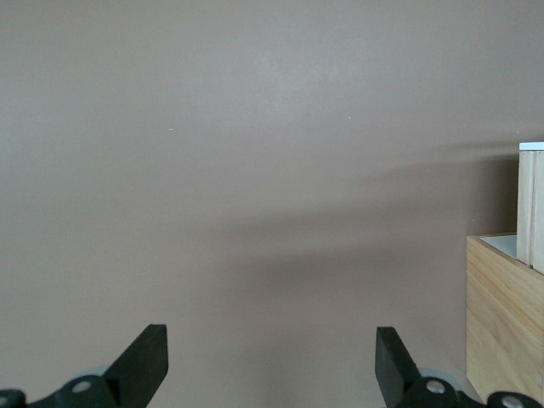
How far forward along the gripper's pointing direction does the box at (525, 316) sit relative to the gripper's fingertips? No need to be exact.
The gripper's remaining advance to be level with the box at (525, 316) is 10 in.

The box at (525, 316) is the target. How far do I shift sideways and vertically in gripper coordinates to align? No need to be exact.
The sideways and vertical offset from the gripper's axis to the box at (525, 316) is 11 in to the right and 4 in down.

